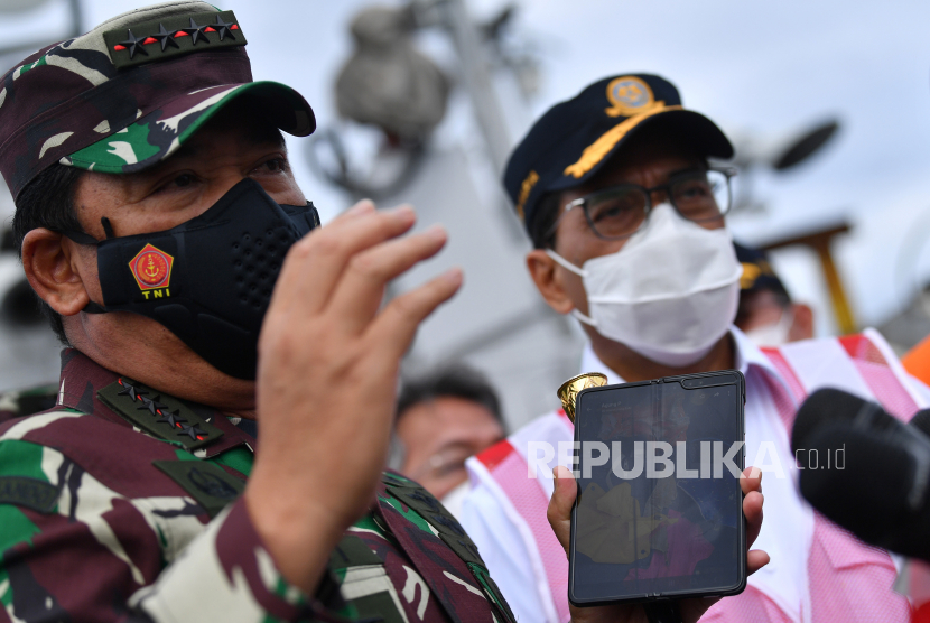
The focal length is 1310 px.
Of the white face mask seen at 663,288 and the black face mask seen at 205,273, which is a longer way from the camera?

white face mask

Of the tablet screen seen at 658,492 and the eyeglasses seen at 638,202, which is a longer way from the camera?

eyeglasses

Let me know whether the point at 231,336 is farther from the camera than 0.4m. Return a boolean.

true

